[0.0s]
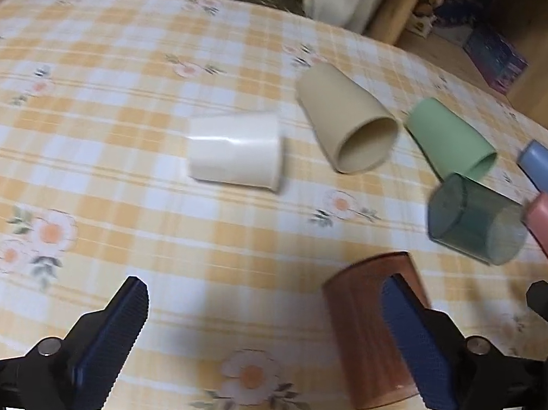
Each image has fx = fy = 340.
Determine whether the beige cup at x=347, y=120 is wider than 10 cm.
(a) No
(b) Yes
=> (a) No
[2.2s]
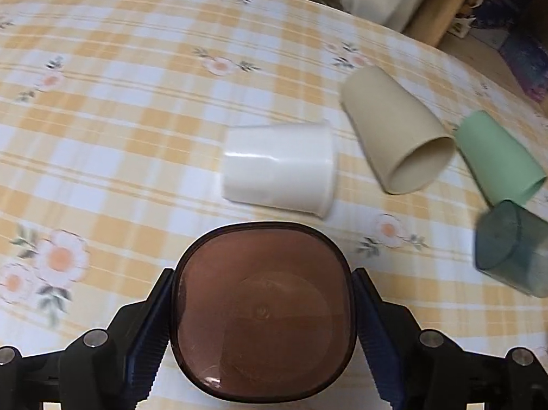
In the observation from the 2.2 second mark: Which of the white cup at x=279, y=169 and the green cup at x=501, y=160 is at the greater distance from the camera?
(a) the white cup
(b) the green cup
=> (b) the green cup
